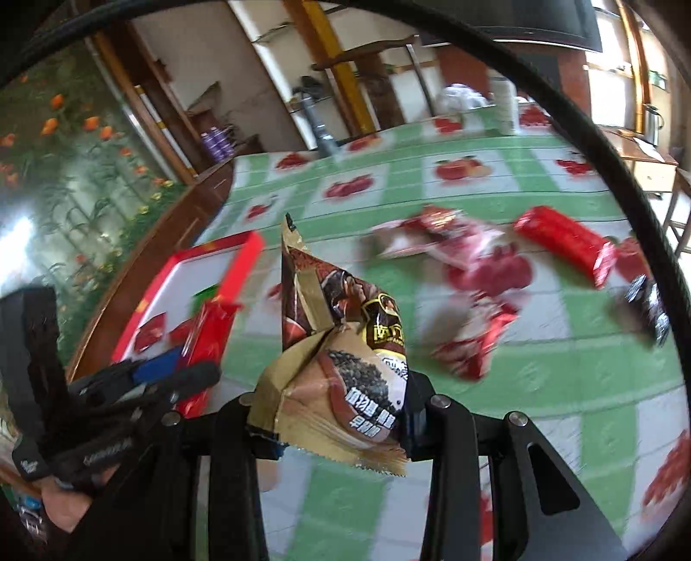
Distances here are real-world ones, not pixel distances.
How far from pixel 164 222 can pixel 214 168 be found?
492 millimetres

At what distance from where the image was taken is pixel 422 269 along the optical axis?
24.9 centimetres

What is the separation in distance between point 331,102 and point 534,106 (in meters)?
1.210

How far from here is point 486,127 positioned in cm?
40.4

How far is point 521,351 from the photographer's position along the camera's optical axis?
0.160 meters

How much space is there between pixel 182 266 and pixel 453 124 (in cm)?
63.5

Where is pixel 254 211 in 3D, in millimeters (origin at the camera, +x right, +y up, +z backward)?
(-179, 151, -509)

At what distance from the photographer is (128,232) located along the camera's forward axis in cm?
93.3

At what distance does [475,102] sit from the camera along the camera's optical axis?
1010mm

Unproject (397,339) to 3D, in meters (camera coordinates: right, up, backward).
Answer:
(0.020, -0.019, -0.092)

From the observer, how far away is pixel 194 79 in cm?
120.9

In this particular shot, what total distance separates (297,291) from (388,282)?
16.9 cm

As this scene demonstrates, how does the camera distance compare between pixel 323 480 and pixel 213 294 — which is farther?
pixel 213 294

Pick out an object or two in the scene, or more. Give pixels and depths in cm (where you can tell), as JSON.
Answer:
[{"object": "dark packet", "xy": [648, 311]}, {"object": "box", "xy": [242, 268], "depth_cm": 34.7}, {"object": "red bar", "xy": [562, 242], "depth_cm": 18.3}]

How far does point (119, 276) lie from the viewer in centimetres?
83.8

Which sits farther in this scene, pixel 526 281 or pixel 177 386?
pixel 526 281

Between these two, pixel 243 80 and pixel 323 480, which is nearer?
pixel 323 480

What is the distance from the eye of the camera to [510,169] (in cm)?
29.8
